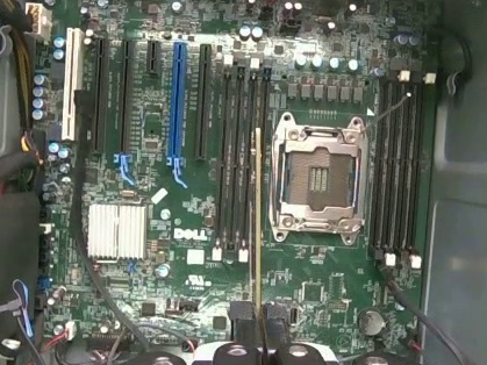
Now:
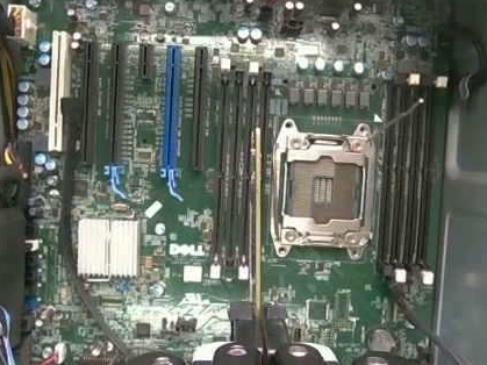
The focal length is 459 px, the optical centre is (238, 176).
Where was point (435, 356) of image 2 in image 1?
[422, 335]
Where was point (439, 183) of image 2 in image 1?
[428, 173]
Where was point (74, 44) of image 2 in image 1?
[87, 40]
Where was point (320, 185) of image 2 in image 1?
[316, 174]
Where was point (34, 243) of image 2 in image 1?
[47, 226]
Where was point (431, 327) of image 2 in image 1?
[420, 308]
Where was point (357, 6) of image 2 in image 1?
[352, 7]
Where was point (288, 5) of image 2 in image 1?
[287, 5]
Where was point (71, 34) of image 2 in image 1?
[84, 31]
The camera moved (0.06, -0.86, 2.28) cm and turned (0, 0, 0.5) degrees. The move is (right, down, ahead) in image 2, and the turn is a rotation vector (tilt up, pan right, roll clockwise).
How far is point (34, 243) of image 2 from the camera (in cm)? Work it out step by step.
Same point in image 1: (47, 226)
Lens distortion: small
With the camera's turn undone = (47, 226) rotated by (0, 0, -0.5) degrees = (47, 228)
Disparity in y = 228 - 243 = -15 px
Pixels from centre = 228 - 176 = 52 px
Depth = (focal length * move down - pixels from centre * move ahead) / disparity = (459 * (-0.86) - 52 * 2.28) / (-15) = (-394.74 - 118.56) / (-15) = -513.3 / (-15) = 34.2 cm
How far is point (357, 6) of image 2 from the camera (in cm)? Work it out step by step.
Same point in image 1: (352, 7)
Lens distortion: small
With the camera's turn undone = (352, 7) rotated by (0, 0, -0.5) degrees = (351, 6)
Disparity in x = 351 - 357 = -6 px, too small to triangulate
Estimated depth ~ 33.2 cm
